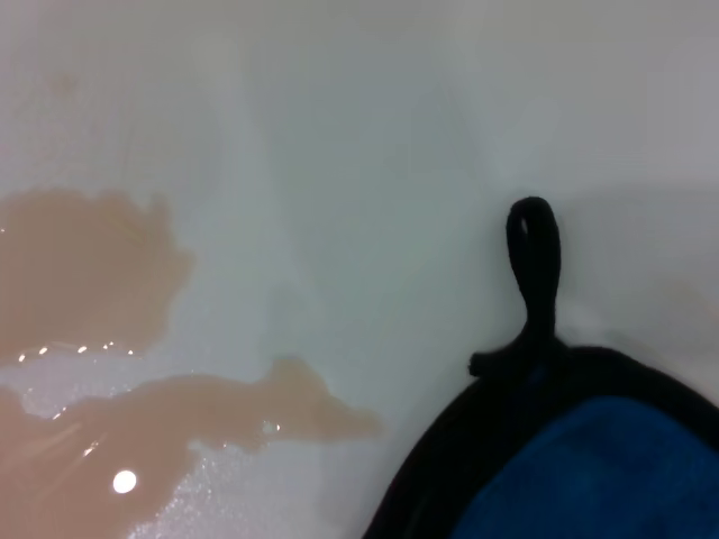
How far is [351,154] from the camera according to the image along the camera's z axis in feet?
0.658

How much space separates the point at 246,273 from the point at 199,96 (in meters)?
0.055

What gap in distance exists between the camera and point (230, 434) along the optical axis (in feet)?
0.628

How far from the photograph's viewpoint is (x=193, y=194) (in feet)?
0.651

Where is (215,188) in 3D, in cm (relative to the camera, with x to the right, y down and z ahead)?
(-4.4, -2.4, 19.9)

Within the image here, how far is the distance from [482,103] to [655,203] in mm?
58

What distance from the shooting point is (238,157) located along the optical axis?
0.656ft

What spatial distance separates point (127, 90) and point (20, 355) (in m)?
0.082

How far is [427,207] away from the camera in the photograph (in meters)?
0.199

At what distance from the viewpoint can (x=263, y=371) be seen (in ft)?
0.634

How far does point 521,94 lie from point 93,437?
157mm

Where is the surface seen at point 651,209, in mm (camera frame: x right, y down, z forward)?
(82, -18, 199)

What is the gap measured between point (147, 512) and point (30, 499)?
0.032m

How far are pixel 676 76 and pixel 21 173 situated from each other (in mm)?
194

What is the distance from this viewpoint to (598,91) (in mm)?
203

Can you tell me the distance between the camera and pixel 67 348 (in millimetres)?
192

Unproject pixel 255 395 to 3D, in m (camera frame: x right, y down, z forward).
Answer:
(-0.032, 0.035, 0.192)

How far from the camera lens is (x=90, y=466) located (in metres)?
0.189
